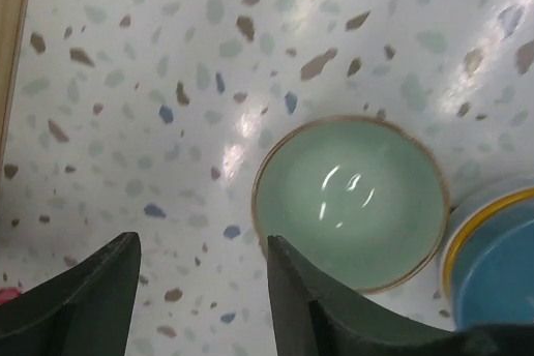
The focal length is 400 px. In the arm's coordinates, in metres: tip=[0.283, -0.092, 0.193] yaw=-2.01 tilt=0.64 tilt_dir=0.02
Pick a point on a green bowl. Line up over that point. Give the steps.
Green bowl: pixel (353, 190)
Spot straight below the gripper: (268, 164)
Offset right in the picture ≈ 0.054 m
Offset up in the picture ≈ -0.033 m
Picture right, in the arm's axes = (cos(yaw), sin(yaw)) = (cos(-2.01), sin(-2.01)) = (-0.425, -0.905)
Picture up, in the arm's axes = (-sin(yaw), cos(yaw)) = (0.905, -0.425)
Move = offset right * picture right + offset up * picture up = 0.054 * (-0.425, -0.905) + (-0.033) * (0.905, -0.425) = (-0.053, -0.035) m
New position = tip + move = (0.283, -0.092) + (-0.053, -0.035) = (0.230, -0.127) m
Distance to move = sqrt((-0.053)^2 + (-0.035)^2) = 0.064 m
Lined up before moving (within 0.02 m)? 0.064 >= 0.02, so no
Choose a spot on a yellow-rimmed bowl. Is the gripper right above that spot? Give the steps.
Yellow-rimmed bowl: pixel (495, 197)
Spot straight below the gripper: (268, 164)
Offset right in the picture ≈ 0.128 m
Offset up in the picture ≈ -0.006 m
Picture right, in the arm's axes = (cos(yaw), sin(yaw)) = (cos(-2.01), sin(-2.01)) = (-0.425, -0.905)
Picture up, in the arm's axes = (-sin(yaw), cos(yaw)) = (0.905, -0.425)
Move = offset right * picture right + offset up * picture up = 0.128 * (-0.425, -0.905) + (-0.006) * (0.905, -0.425) = (-0.060, -0.113) m
New position = tip + move = (0.283, -0.092) + (-0.060, -0.113) = (0.223, -0.205) m
Distance to move = sqrt((-0.060)^2 + (-0.113)^2) = 0.128 m
Lined up (within 0.02 m)? 0.128 >= 0.02, so no
